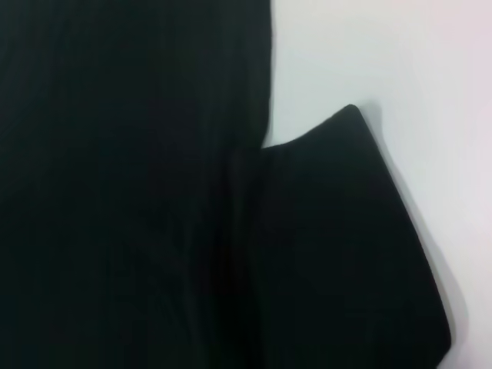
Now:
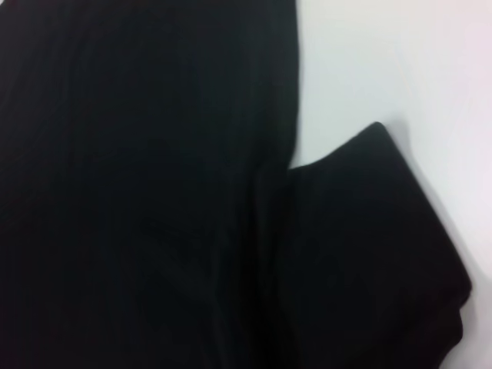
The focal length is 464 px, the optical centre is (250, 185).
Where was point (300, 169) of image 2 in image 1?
[273, 150]
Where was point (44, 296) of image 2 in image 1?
[28, 274]
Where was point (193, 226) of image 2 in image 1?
[172, 206]
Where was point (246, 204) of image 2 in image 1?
[223, 185]
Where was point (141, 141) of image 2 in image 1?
[123, 122]
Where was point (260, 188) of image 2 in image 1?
[237, 169]
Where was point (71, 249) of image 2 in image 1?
[55, 228]
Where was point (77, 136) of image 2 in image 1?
[61, 116]
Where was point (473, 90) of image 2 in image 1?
[443, 73]
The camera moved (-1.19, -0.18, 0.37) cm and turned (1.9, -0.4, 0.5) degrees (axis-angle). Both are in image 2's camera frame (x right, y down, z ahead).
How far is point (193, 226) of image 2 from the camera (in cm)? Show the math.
Match in image 1: (172, 206)
Lens distortion: small
Without the rotation = (172, 206) rotated by (-1.9, 0.4, -0.5) degrees = (175, 222)
Parallax in x = 175 - 193 = -18 px
Pixels from centre = 175 - 250 = -75 px
Depth = (focal length × move right - pixels from centre × move ahead) / parallax = (464 × (-1.19) - (-75) × 0.37) / (-18) = (-552.16 - (-27.75)) / (-18) = -524.41 / (-18) = 29.1 cm
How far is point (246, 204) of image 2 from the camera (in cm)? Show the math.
Match in image 1: (223, 185)
Lens distortion: small
Without the rotation = (223, 185) rotated by (-1.9, 0.4, -0.5) degrees = (226, 201)
Parallax in x = 226 - 246 = -20 px
Pixels from centre = 226 - 250 = -24 px
Depth = (focal length × move right - pixels from centre × move ahead) / parallax = (464 × (-1.19) - (-24) × 0.37) / (-20) = (-552.16 - (-8.88)) / (-20) = -543.28 / (-20) = 27.2 cm
